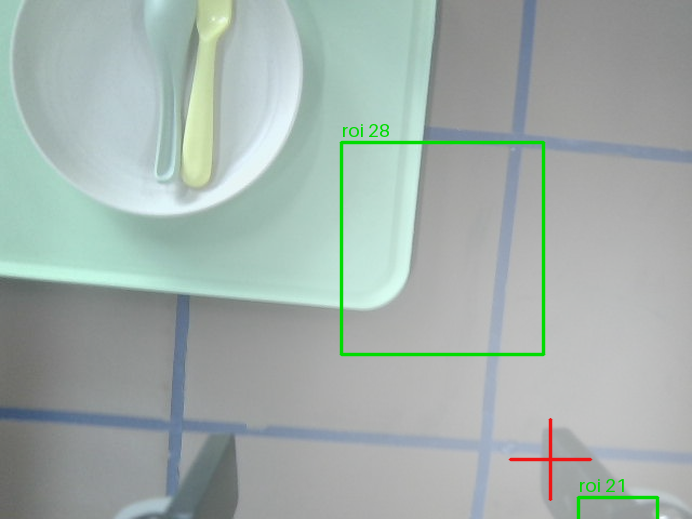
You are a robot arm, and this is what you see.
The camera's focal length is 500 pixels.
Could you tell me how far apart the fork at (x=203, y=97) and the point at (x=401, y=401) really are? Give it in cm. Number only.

27.4

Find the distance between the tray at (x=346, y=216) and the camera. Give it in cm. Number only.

38.1

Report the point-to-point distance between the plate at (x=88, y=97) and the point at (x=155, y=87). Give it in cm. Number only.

4.9

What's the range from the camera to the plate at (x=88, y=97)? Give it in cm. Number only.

36.6

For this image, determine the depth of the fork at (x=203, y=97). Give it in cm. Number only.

36.1

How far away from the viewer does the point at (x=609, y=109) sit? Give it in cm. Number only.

38.3

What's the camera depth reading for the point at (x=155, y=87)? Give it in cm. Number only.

36.9

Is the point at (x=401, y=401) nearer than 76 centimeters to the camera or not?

Yep

